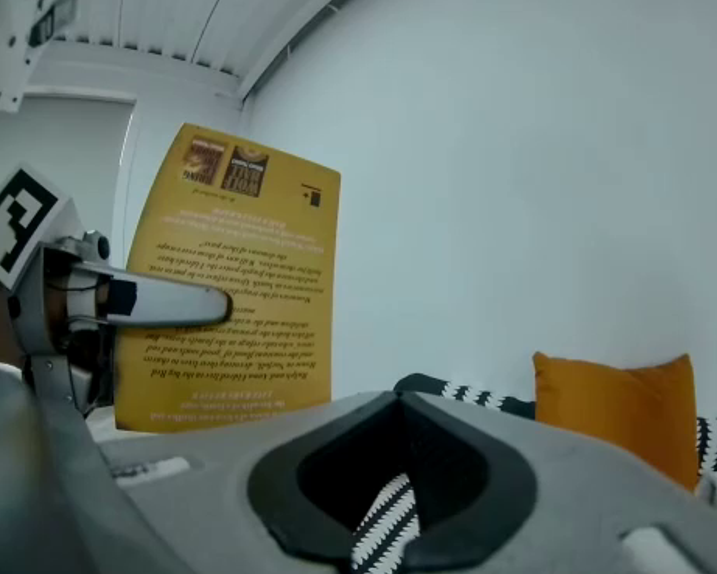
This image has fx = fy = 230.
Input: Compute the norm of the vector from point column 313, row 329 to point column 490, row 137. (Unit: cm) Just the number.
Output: 66.6
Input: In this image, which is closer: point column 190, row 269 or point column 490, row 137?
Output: point column 190, row 269
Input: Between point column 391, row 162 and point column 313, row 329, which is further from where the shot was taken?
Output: point column 391, row 162
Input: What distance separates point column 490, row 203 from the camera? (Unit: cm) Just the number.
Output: 53.5
